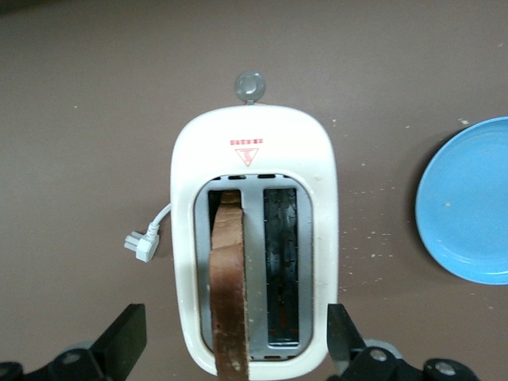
### Gripper needs to face the blue plate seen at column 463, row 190. What's the shift across and up/down? Measure in cm.
The offset is 26.1 centimeters right and 4.9 centimeters up.

